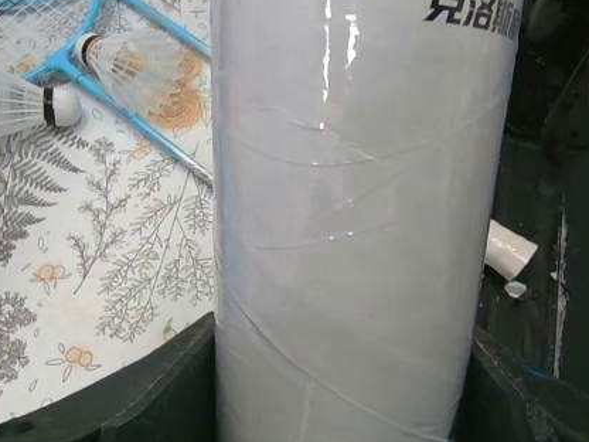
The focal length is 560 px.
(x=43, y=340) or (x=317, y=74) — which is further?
(x=43, y=340)

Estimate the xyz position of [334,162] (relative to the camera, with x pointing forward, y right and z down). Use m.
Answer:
(0.088, 0.006, -0.009)

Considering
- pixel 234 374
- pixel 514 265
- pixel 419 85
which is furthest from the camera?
pixel 514 265

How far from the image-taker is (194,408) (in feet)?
0.375

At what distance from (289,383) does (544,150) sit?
0.390 metres

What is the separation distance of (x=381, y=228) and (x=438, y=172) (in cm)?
1.3

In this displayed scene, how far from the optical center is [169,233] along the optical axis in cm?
38.7

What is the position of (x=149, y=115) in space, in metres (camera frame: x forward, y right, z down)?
(0.433, -0.108, -0.078)

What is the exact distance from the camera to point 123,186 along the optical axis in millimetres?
404

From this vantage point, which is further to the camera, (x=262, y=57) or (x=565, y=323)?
(x=565, y=323)

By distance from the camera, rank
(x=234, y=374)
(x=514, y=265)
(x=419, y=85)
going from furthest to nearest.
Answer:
(x=514, y=265) > (x=234, y=374) > (x=419, y=85)

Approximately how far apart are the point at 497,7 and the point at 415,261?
4.2cm

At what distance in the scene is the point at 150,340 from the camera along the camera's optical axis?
1.153ft

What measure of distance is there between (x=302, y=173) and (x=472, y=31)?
0.034 meters

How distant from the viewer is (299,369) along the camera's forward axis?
3.78 inches

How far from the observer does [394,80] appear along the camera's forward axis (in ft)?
0.276

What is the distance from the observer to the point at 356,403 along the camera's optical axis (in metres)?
0.095

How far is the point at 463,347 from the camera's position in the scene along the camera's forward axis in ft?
0.338

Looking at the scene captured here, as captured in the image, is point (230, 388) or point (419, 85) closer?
point (419, 85)

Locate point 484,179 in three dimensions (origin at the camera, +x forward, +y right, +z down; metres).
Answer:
(0.095, 0.033, -0.007)

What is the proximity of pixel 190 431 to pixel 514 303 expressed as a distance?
307 mm

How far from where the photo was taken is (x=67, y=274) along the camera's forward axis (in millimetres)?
372

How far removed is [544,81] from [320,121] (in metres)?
0.420
